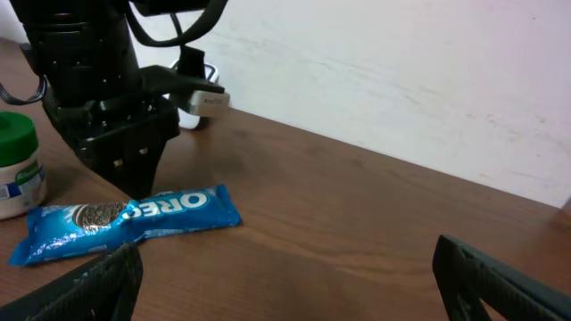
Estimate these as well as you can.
Reading the picture as a north-up map, is the blue Oreo pack further north than the jar?
1. no 2. yes
Answer: 1.
After a vertical flip of this frame, where would the green lid appear: left or right?
1. right 2. left
Answer: 2.
Suppose the picture is rotated 270 degrees clockwise. Is the green lid then in the bottom or top half?
1. top 2. bottom
Answer: 2.
If you counted objects on each side of the photo's vertical midline, which side's count, left or right, would include the jar?
1. left 2. right
Answer: 1.
To drag a selection box from the center of the blue Oreo pack to the center of the green lid in top-origin pixel coordinates, would the y displacement be positive or negative?
1. negative 2. positive
Answer: 1.
